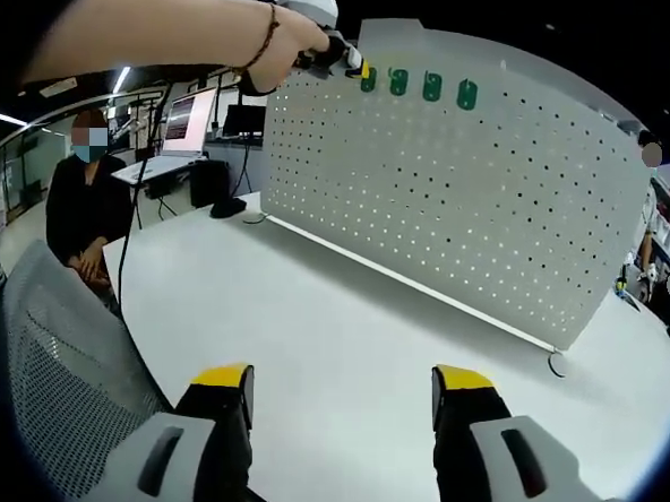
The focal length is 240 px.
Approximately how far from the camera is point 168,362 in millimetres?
199

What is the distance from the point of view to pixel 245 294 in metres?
0.321

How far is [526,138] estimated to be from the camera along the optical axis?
0.208 metres

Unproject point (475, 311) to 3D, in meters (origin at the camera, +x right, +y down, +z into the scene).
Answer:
(0.229, 0.098, 0.333)

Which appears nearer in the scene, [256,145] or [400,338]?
[400,338]

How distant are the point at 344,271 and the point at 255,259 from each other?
0.514 ft

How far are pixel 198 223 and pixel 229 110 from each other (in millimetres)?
2591

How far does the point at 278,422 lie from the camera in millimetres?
175

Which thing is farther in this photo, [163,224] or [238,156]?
[238,156]

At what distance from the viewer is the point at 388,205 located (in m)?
0.367

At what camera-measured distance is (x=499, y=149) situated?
0.238 metres

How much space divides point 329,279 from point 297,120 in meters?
0.306

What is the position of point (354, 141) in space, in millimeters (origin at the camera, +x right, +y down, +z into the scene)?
(32, -178, 360)

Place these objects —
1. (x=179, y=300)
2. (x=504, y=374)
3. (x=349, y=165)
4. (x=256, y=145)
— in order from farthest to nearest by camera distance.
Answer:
(x=256, y=145) > (x=349, y=165) > (x=179, y=300) > (x=504, y=374)

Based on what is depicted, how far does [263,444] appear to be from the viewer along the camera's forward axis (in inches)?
5.94

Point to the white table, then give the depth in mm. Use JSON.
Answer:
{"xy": [302, 318], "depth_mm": 298}

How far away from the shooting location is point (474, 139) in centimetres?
25.4

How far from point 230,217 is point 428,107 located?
1.575 feet
